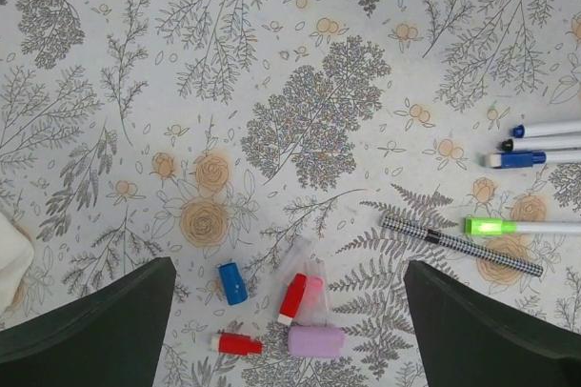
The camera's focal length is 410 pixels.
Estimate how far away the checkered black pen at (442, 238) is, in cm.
31.7
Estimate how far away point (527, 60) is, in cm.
30.7
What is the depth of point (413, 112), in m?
0.314
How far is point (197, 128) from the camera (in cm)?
32.2
